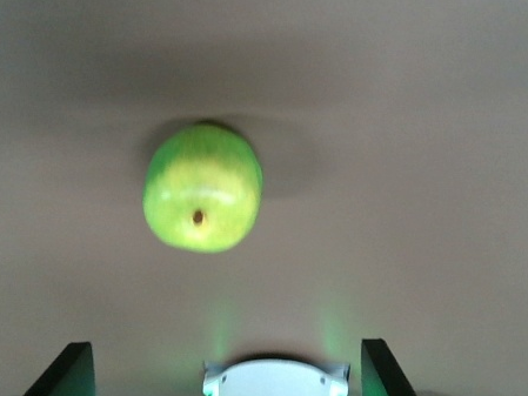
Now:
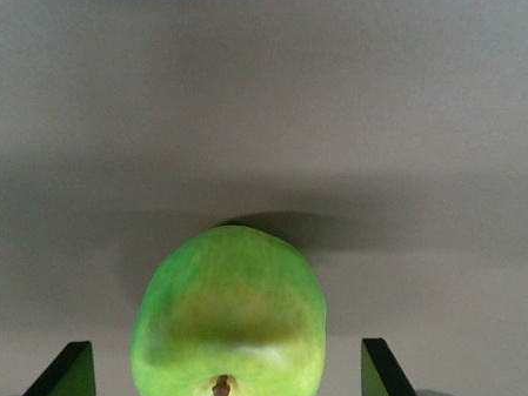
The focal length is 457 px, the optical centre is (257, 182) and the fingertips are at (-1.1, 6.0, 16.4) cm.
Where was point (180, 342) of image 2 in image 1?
[170, 191]
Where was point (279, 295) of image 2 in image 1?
[226, 161]
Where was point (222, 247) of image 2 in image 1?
[192, 136]
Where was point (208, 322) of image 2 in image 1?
[185, 178]
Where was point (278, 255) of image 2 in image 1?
[226, 139]
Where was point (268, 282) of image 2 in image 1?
[220, 154]
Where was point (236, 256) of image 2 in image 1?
[200, 141]
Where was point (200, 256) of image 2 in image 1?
[178, 142]
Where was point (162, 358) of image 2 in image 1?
[161, 202]
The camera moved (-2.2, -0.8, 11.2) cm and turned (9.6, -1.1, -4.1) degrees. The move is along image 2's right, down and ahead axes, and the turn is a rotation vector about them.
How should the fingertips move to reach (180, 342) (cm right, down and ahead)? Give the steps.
Same point in image 1: (170, 191)
Lens distortion: small
With the camera's turn undone = (170, 191) rotated by (-9.6, 1.1, 4.1) degrees = (175, 262)
Parallax in y = 262 - 342 = -80 px
Pixels from centre = 262 - 182 = 80 px
Depth = (focal length * move down - pixels from centre * move ahead) / parallax = (457 * (-0.8) - 80 * 11.2) / (-80) = (-365.6 - 896) / (-80) = -1261.6 / (-80) = 15.8 cm
Right of the camera = (x - centre x) * depth / focal length = (180 - 257) * 15.8 / 457 = -2.7 cm
Down from the camera = (y - centre y) * depth / focal length = (342 - 182) * 15.8 / 457 = 5.5 cm
From the fingertips = (right, down, depth) - fingertips = (-2.7, 5.5, 15.8) - (-1.1, 6.0, 16.4) = (-1.6, -0.5, -0.6) cm
Between the fingers? yes
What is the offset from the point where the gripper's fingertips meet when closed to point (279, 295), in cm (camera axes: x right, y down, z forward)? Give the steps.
Same point in image 1: (226, 161)
Lens distortion: small
With the camera's turn undone = (226, 161) rotated by (-9.6, 1.1, 4.1) degrees = (233, 236)
Parallax in y = 236 - 295 = -59 px
Pixels from centre = 236 - 182 = 54 px
Depth = (focal length * move down - pixels from centre * move ahead) / parallax = (457 * (-0.8) - 54 * 11.2) / (-59) = (-365.6 - 604.8) / (-59) = -970.4 / (-59) = 16.4 cm
Right of the camera = (x - centre x) * depth / focal length = (279 - 257) * 16.4 / 457 = 0.8 cm
Down from the camera = (y - centre y) * depth / focal length = (295 - 182) * 16.4 / 457 = 4.1 cm
From the fingertips = (right, down, depth) - fingertips = (0.8, 4.1, 16.4) - (-1.1, 6.0, 16.4) = (1.9, -1.9, 0.0) cm
Between the fingers? no
